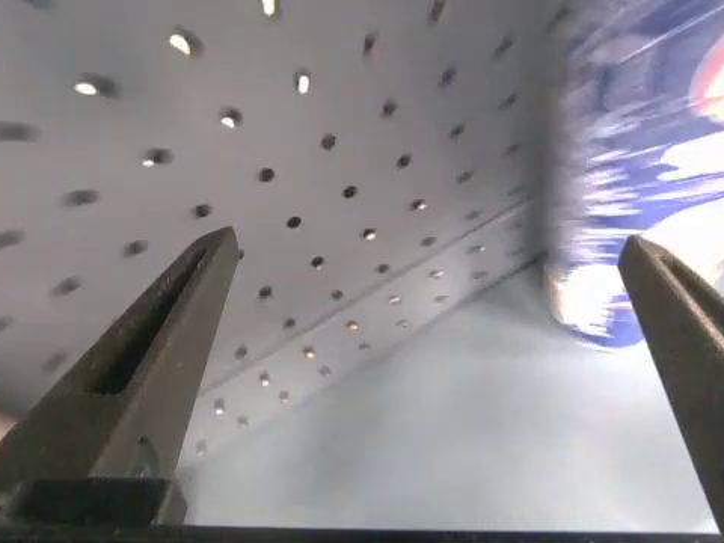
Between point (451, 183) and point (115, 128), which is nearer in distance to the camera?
point (115, 128)

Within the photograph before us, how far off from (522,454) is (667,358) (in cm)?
13.2

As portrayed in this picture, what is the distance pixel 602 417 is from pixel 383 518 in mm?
108

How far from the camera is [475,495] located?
20.7 cm

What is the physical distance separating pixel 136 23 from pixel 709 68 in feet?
0.503

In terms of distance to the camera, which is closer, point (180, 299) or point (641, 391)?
point (180, 299)

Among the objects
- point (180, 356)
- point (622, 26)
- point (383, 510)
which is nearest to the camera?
point (180, 356)

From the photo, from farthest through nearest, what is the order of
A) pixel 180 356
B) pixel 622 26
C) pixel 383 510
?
pixel 383 510, pixel 622 26, pixel 180 356

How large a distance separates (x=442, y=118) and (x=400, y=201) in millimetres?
39

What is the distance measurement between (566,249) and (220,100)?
0.153 metres

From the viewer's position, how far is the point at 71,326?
184 millimetres

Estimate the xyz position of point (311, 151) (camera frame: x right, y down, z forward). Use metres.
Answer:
(-0.018, -0.044, 0.182)

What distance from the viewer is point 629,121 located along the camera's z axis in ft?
0.493

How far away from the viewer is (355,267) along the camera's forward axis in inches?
9.03

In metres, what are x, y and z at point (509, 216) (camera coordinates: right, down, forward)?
(0.077, -0.029, 0.256)

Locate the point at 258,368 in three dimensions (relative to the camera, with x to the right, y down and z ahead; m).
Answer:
(-0.050, 0.048, 0.242)

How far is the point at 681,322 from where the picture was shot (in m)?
0.094

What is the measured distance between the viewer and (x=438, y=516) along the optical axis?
8.05 inches

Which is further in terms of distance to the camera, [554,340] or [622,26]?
[554,340]

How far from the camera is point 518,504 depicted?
0.202 metres

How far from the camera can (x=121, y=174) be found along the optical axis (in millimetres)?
158

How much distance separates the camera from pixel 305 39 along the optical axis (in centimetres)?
15.5

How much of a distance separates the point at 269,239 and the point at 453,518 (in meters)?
0.139
